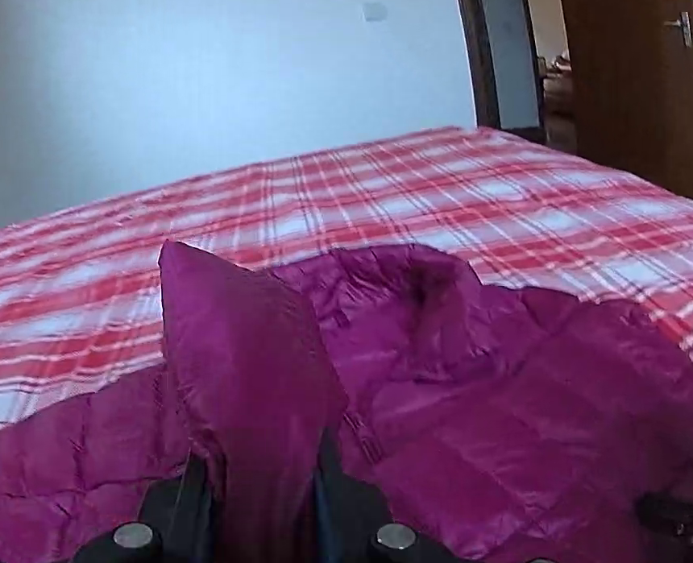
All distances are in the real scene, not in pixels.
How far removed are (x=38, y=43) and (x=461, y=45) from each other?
1939 mm

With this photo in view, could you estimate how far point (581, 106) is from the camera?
253.3 cm

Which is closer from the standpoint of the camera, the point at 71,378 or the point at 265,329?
the point at 265,329

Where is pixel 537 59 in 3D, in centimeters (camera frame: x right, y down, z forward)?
(175.4, -195.1, 386.4)

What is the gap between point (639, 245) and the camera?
498 millimetres

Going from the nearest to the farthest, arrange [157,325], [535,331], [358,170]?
[535,331] < [157,325] < [358,170]

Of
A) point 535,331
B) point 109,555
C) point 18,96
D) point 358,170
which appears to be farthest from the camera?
point 18,96

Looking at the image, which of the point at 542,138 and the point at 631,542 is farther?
the point at 542,138

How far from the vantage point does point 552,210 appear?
62.6 cm

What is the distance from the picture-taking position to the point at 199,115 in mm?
2017

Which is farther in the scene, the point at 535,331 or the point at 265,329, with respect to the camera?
the point at 535,331

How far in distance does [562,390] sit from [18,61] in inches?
92.70

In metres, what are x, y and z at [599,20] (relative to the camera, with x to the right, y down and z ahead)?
(1.381, -1.351, 2.089)

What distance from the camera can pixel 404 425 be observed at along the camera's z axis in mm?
287

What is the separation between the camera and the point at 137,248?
0.726 metres

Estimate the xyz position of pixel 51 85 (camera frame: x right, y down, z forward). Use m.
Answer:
(-1.257, -0.900, 1.784)

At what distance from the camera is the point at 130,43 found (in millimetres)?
1817

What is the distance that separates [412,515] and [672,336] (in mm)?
270

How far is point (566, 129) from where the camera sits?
3.915 meters

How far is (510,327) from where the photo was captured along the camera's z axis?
35.8 cm

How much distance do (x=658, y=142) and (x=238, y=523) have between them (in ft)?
8.477

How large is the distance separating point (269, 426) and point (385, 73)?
2.269 m

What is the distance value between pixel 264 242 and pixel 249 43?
1.645 meters
